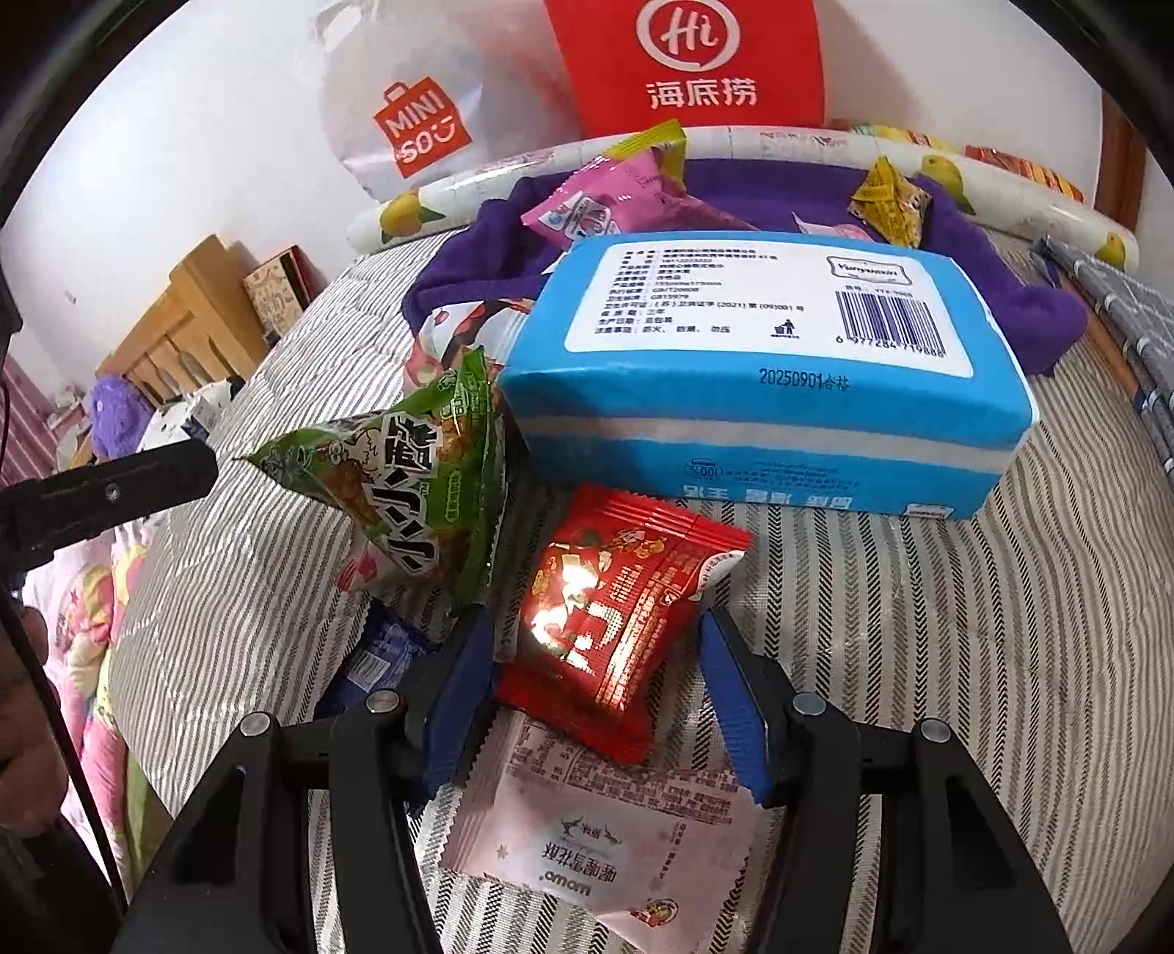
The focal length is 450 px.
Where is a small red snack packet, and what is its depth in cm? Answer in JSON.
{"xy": [621, 574], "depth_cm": 11.2}
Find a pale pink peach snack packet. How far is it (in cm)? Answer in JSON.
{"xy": [650, 849], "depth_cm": 8.0}
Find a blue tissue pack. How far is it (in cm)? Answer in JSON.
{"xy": [711, 365], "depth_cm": 10.4}
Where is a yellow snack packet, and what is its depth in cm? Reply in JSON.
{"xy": [890, 203], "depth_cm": 18.7}
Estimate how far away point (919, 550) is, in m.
0.119
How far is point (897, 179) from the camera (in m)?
0.174
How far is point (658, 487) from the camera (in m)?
0.147
